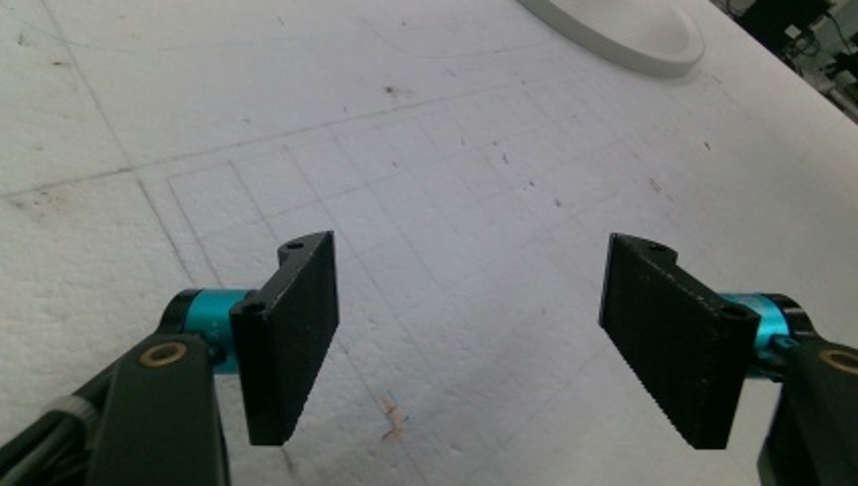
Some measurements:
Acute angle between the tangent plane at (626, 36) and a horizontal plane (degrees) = 2
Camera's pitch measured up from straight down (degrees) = 40
